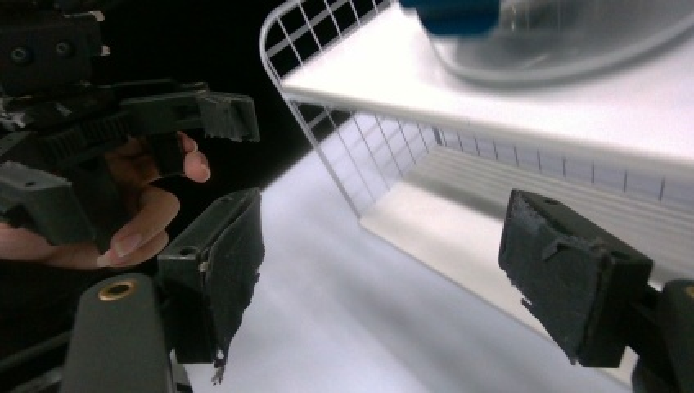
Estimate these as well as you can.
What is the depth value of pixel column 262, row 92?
Roughly 54.9 centimetres.
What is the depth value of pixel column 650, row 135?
Roughly 12.0 centimetres.
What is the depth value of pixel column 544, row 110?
Roughly 15.1 centimetres.
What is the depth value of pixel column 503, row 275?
Roughly 30.4 centimetres.
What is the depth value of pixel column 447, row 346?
Roughly 29.5 centimetres.
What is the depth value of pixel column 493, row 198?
Roughly 36.6 centimetres.
